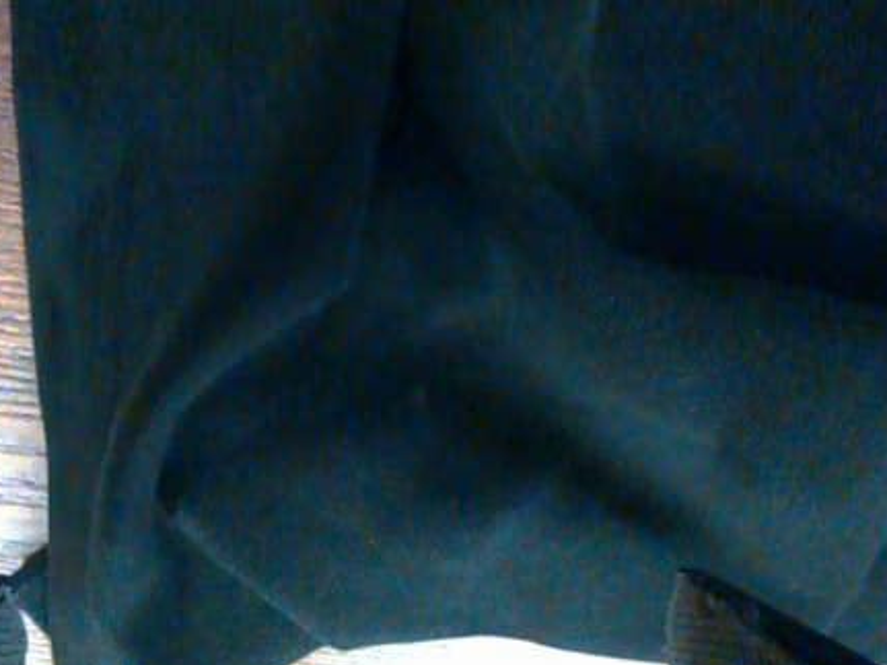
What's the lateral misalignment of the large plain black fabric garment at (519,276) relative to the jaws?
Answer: right: 3.5 centimeters
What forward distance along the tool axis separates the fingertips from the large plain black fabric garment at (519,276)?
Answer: 5.8 centimeters
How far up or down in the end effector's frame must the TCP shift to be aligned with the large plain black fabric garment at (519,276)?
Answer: up: 3.0 centimeters
